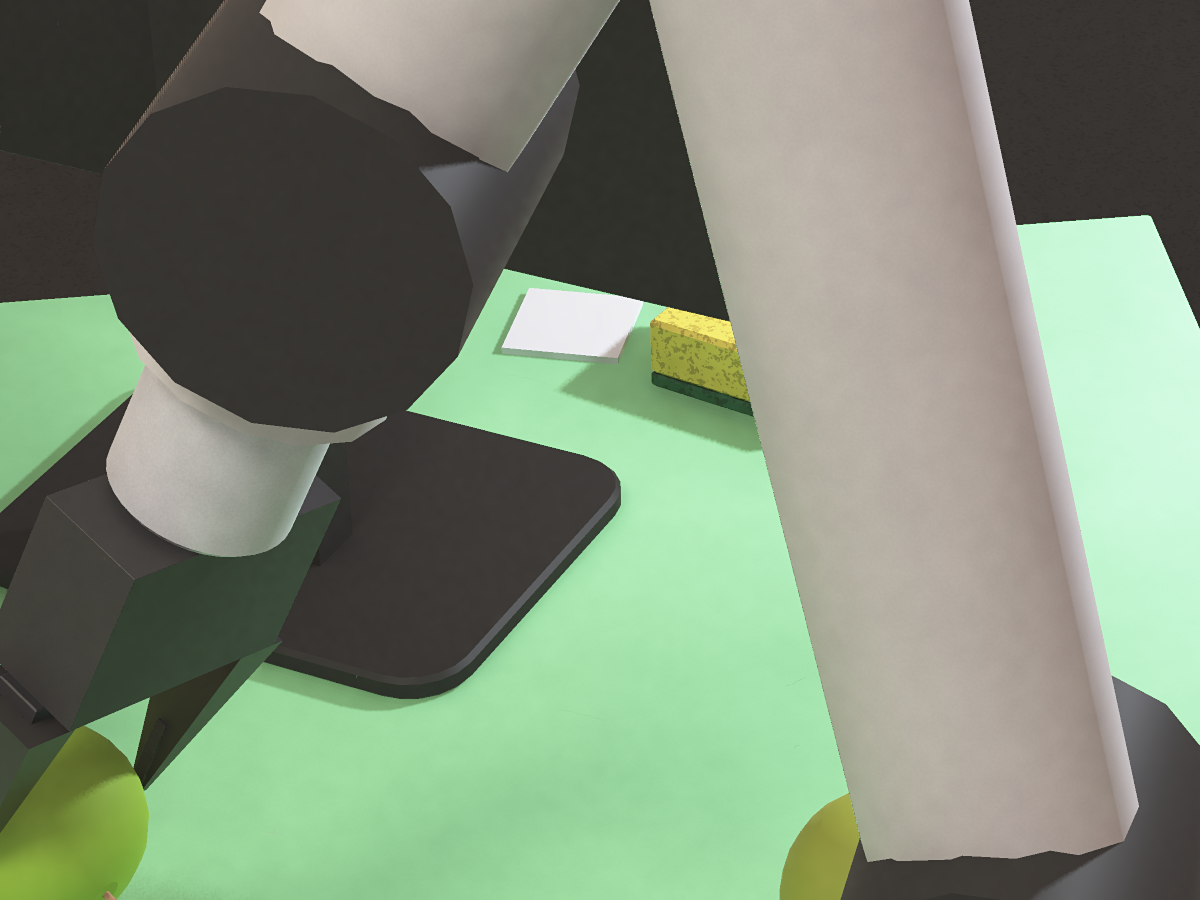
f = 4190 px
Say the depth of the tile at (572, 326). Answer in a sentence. Seen from the camera, the tile at (572, 326) lies at a depth of 1.79 meters.
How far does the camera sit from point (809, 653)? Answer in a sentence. In this image, the depth of point (809, 653) is roughly 1.59 meters.
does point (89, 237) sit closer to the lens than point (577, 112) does No
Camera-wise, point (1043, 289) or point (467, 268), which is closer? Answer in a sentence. Of point (1043, 289) and point (467, 268), the shallower in depth is point (467, 268).
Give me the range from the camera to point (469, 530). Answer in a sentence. Point (469, 530) appears at a camera distance of 1.64 meters.
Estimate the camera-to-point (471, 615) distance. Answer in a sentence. Point (471, 615) sits 1.60 meters from the camera.
